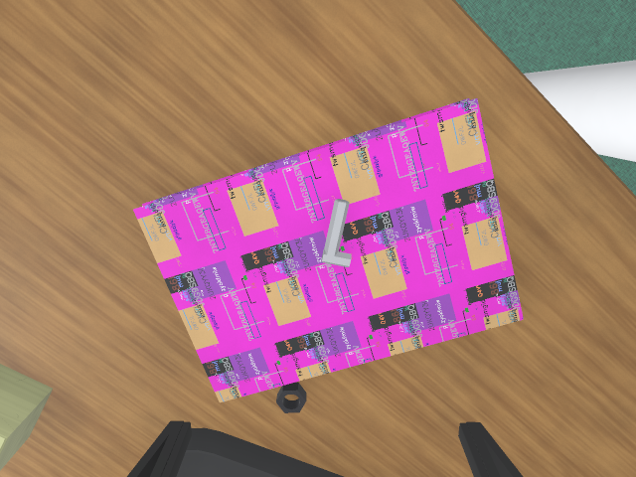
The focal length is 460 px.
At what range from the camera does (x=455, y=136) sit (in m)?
0.274

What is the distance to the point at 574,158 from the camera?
0.293 meters

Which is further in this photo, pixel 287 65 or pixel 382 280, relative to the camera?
pixel 382 280

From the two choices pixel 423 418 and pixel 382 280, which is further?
pixel 423 418

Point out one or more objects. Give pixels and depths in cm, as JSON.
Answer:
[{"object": "book", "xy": [393, 237], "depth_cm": 29.2}, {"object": "nut", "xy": [288, 403], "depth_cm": 34.3}, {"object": "hex key", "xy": [336, 236], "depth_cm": 28.4}]

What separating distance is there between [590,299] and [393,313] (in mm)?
141

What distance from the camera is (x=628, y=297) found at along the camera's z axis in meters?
0.321

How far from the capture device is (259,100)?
11.18 inches

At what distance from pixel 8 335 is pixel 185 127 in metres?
0.203

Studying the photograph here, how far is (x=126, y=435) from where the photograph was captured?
35.8 cm

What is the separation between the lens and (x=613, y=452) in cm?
36.0

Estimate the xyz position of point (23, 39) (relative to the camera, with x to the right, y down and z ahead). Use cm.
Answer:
(-17.6, -11.9, 27.4)

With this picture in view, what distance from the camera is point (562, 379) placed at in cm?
34.0

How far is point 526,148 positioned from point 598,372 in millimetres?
179

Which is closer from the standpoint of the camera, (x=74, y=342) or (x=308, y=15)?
(x=308, y=15)

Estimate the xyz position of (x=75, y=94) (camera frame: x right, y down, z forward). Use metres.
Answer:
(-0.150, -0.089, 0.284)

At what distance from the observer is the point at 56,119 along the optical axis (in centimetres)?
28.8

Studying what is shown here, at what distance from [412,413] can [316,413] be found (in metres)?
0.073
